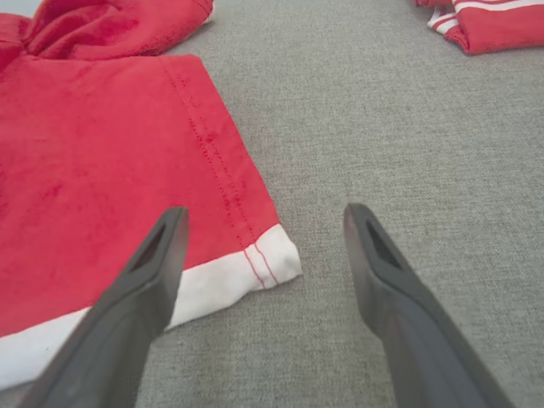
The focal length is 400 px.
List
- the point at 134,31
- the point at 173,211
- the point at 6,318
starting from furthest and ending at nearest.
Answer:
the point at 134,31 → the point at 6,318 → the point at 173,211

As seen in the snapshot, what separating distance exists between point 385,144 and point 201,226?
9.5 centimetres

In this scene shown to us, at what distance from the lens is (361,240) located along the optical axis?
3.79 inches

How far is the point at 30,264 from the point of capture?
15.5cm

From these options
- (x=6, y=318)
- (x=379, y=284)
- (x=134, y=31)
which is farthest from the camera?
(x=134, y=31)

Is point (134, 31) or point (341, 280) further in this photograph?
point (134, 31)

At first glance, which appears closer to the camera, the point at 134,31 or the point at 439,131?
the point at 439,131

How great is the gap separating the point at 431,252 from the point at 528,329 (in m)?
0.04

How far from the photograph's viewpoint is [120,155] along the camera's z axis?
0.601 feet

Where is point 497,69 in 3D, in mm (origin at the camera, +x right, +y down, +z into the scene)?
(130, -77, 222)

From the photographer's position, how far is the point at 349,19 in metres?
0.29

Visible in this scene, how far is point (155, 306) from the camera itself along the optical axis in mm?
87

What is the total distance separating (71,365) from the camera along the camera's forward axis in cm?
6.6

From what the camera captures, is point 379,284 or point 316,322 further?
point 316,322

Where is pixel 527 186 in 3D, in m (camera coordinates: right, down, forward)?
(0.108, -0.007, 0.163)

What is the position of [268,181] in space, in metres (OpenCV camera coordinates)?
(-0.001, -0.011, 0.179)

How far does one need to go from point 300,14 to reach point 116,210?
0.22m

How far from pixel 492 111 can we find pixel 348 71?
83 mm

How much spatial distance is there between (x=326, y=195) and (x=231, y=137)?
0.05 m

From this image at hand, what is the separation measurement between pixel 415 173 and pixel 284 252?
0.07 m

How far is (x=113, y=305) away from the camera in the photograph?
0.259 feet

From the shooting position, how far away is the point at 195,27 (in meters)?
0.29

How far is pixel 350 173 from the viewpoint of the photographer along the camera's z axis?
0.18 m
